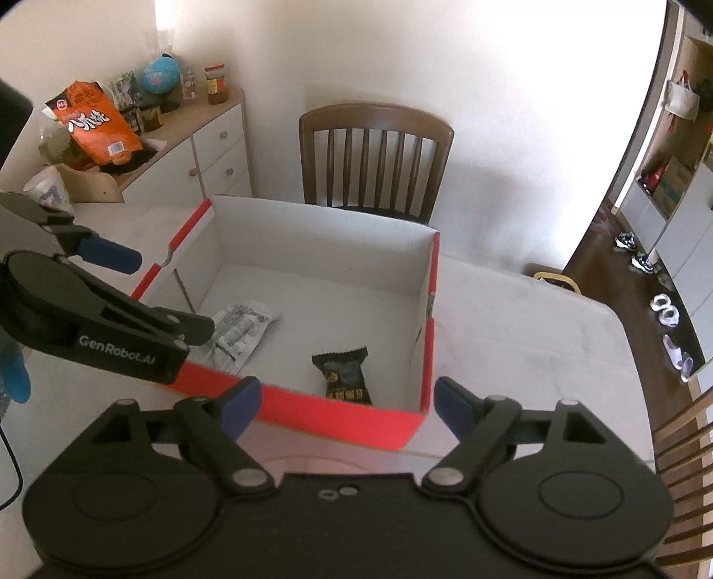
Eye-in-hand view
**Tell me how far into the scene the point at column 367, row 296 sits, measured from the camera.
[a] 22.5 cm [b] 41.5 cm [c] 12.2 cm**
b

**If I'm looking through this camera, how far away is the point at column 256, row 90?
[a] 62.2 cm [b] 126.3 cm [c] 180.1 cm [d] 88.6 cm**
d

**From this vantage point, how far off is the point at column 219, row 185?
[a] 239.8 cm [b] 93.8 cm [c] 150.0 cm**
b

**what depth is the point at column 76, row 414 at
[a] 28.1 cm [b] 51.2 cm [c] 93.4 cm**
a

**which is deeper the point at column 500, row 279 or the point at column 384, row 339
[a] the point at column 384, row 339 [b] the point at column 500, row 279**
b

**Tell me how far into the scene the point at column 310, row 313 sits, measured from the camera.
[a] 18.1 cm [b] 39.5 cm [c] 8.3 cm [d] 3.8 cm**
b

